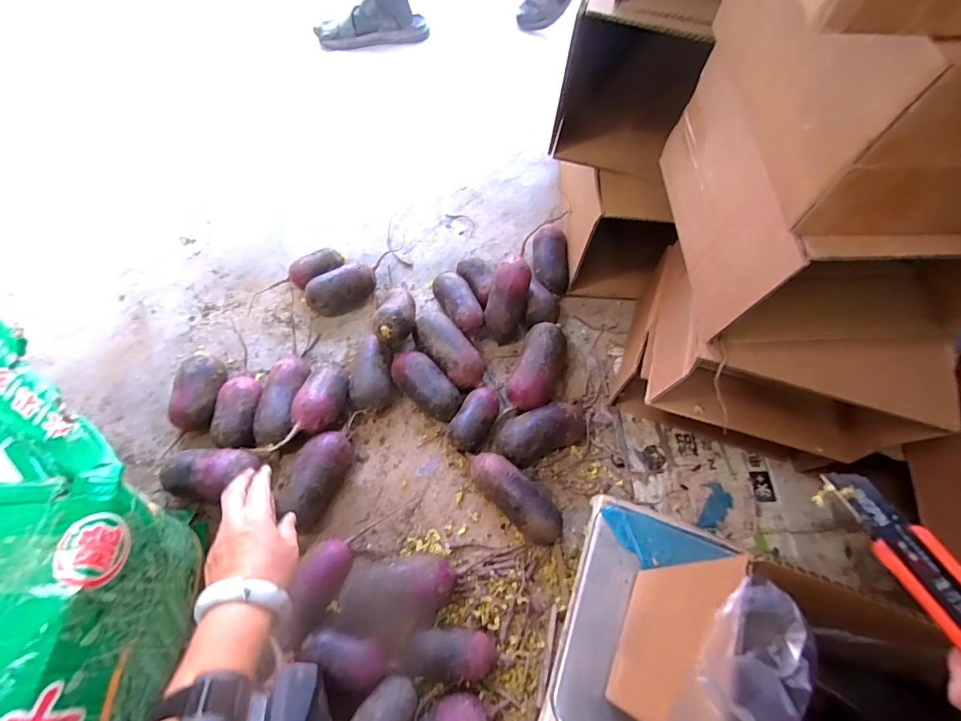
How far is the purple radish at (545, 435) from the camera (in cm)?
64.8
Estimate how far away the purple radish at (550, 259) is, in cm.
80.3
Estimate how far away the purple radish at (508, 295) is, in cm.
73.1
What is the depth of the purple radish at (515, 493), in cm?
60.3
